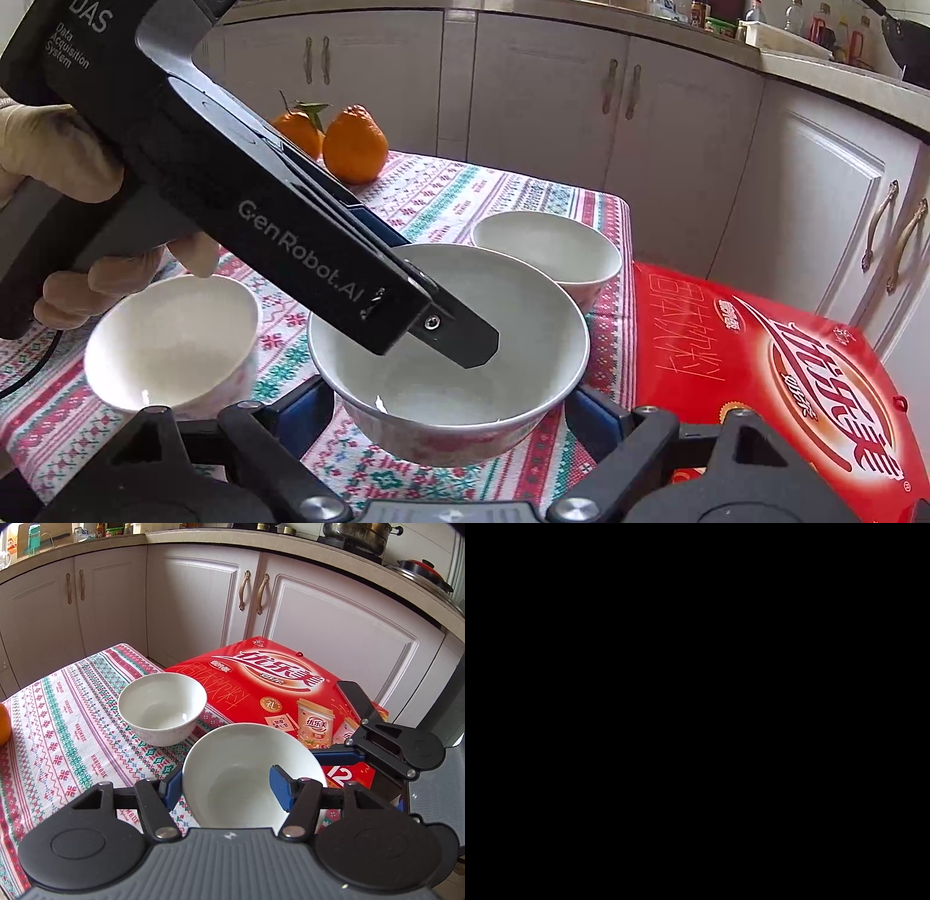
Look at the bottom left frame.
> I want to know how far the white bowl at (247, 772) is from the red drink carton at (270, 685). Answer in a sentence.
The straight-line distance between the white bowl at (247, 772) and the red drink carton at (270, 685) is 27.5 cm.
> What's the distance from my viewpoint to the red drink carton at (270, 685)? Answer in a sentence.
The distance from the camera to the red drink carton at (270, 685) is 42.1 cm.
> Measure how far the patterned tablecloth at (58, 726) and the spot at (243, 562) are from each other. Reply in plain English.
Straight-line distance, the patterned tablecloth at (58, 726) to the spot at (243, 562): 67.7 cm.
